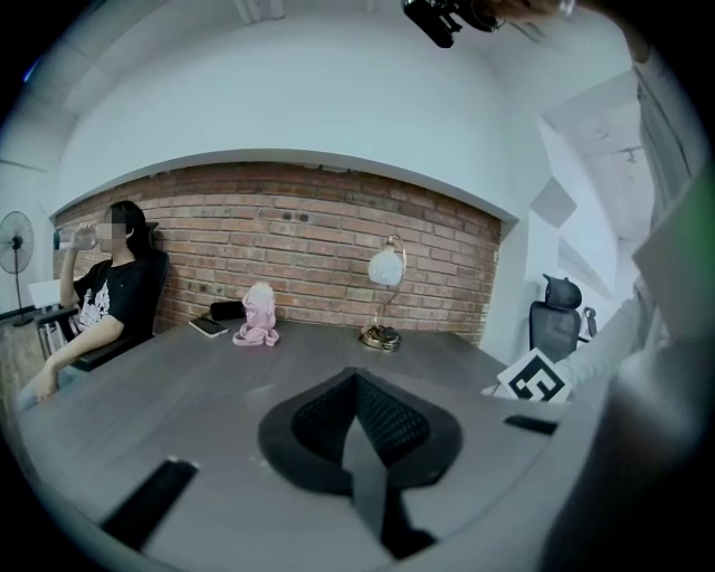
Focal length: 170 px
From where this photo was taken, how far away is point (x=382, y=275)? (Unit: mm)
I'd say 587mm.
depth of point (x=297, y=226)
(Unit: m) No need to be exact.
Roughly 0.66m from the viewpoint.
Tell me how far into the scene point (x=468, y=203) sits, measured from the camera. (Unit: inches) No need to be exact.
Somewhere near 27in.
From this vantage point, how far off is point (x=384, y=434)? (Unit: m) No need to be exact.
0.07m.
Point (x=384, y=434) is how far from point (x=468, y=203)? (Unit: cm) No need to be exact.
That's roughly 96cm.
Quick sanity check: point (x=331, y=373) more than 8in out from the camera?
yes
